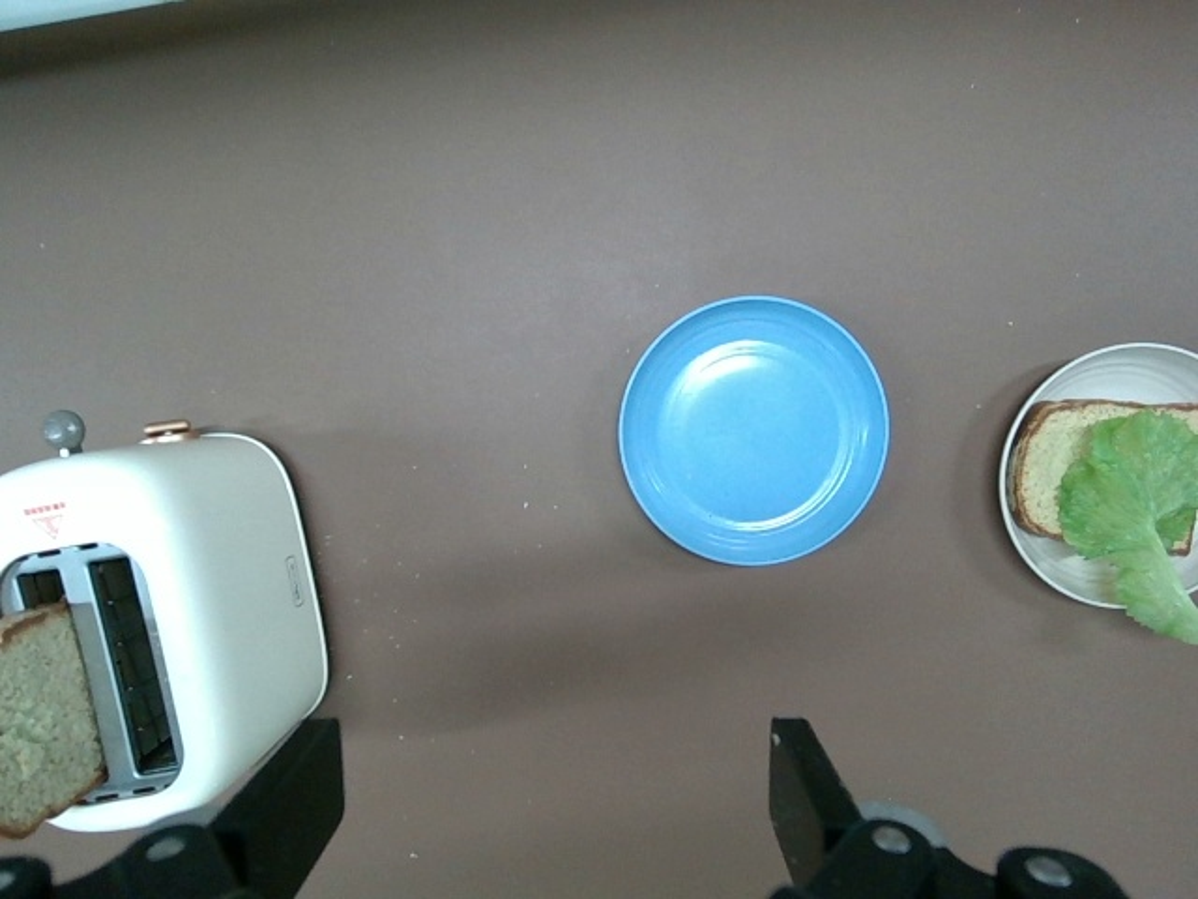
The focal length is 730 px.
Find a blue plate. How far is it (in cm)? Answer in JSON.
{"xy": [755, 422], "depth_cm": 54.7}
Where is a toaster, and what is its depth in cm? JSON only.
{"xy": [169, 534], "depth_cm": 40.7}
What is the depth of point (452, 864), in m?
0.587
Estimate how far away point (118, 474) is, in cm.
40.3
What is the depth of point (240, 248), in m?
0.549
